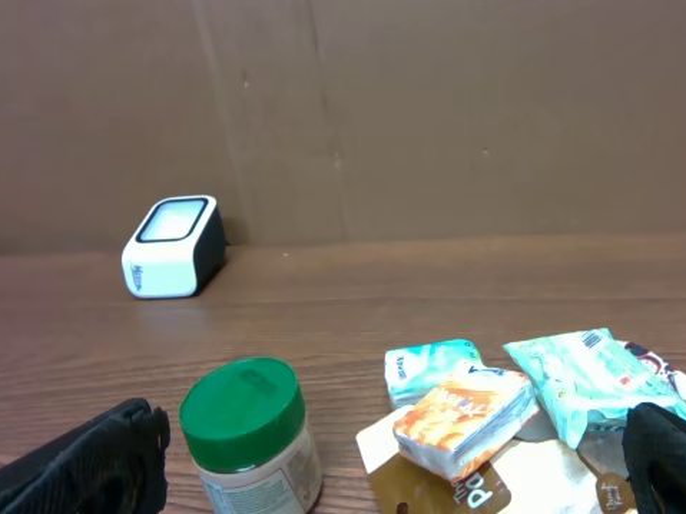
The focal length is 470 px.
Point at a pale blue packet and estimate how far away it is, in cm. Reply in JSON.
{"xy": [421, 365], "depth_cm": 35.4}
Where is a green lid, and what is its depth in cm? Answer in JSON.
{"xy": [242, 407], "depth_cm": 25.0}
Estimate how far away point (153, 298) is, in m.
0.557
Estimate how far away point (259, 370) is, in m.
0.277
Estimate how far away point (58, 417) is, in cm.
38.0
